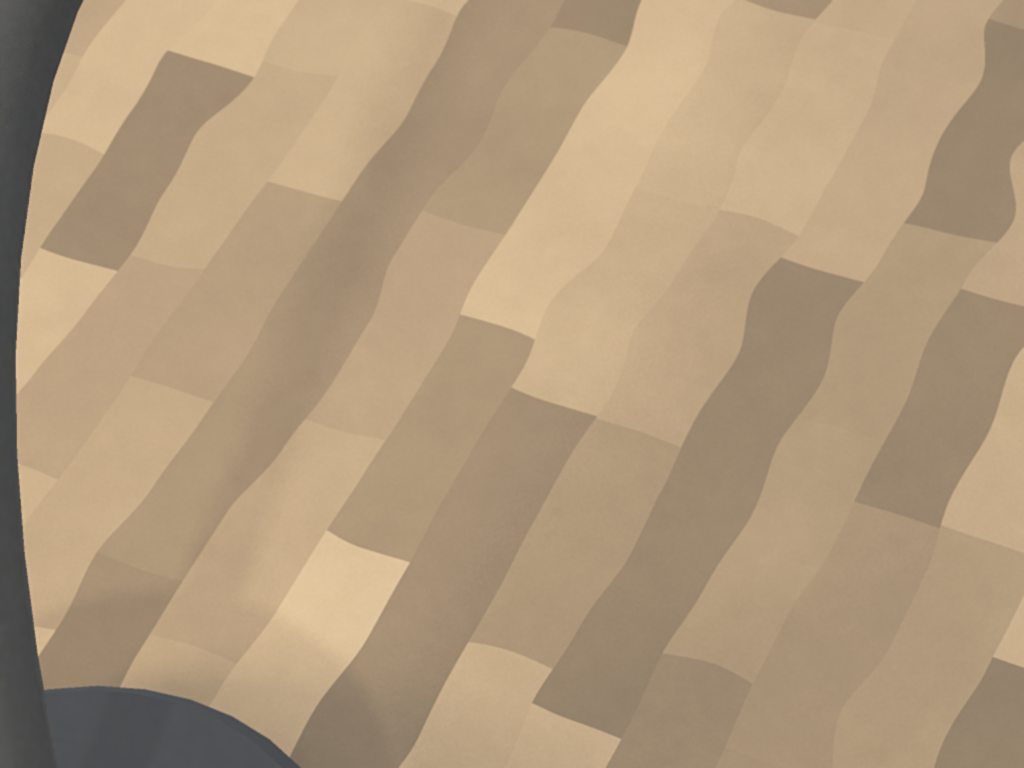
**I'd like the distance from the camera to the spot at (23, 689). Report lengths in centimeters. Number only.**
71.2

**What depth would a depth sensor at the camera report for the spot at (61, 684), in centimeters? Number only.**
84.9

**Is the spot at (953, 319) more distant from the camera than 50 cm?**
yes

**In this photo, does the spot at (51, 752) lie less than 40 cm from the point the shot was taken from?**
no

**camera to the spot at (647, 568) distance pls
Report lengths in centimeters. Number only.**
86.1

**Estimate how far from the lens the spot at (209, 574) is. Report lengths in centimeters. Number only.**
86.9

